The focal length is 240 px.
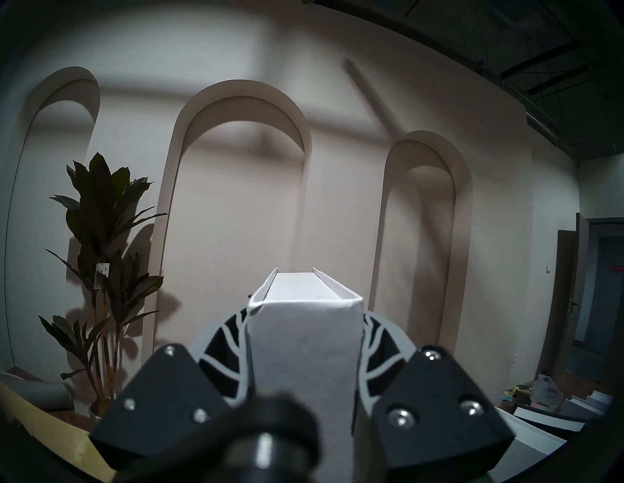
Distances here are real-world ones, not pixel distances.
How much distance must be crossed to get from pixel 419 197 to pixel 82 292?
2309 millimetres

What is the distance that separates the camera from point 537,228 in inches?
85.36

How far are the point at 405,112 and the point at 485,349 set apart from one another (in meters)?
1.946

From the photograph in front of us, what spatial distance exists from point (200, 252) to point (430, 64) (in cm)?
220.8

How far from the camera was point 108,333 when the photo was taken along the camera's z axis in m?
1.125

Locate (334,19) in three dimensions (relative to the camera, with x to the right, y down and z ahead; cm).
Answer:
(20.5, -157.5, 145.4)

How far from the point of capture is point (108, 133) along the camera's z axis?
113.6 centimetres

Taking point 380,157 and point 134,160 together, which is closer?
point 134,160

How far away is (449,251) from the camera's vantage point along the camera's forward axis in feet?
6.026

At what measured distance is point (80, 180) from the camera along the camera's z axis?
83.4 centimetres

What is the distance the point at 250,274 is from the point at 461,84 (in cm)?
224.6

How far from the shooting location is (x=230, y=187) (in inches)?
58.29

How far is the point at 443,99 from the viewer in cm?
164.0

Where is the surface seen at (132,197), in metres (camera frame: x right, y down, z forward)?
(-0.796, -0.195, 1.003)

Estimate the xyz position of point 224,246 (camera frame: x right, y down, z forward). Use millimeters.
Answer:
(-513, 38, 1469)

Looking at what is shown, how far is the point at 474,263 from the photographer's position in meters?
1.659

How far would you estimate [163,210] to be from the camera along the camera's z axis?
1296 mm

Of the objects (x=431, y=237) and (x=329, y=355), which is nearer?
(x=329, y=355)

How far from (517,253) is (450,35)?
337.4cm

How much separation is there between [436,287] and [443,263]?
0.661 ft

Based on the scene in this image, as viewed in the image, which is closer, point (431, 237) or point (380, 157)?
point (380, 157)

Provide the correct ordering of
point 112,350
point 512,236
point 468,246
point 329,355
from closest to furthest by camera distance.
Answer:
1. point 329,355
2. point 112,350
3. point 468,246
4. point 512,236

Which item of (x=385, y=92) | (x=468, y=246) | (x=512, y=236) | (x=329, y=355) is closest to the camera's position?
(x=329, y=355)
